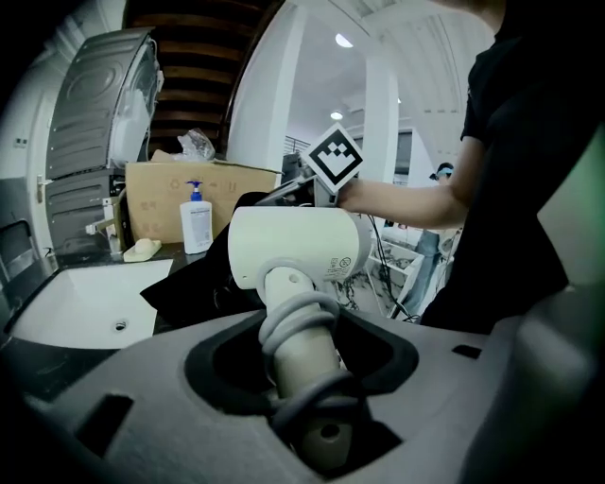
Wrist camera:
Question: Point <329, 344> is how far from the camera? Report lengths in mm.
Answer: 74 millimeters

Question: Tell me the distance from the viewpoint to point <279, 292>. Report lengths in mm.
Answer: 96 millimeters

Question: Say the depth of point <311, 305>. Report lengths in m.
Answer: 0.090 meters

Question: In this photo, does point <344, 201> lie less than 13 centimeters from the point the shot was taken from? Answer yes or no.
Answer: No

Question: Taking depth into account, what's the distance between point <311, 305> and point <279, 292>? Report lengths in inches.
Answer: 0.9 inches

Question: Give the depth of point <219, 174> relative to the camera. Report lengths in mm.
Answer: 393 millimeters

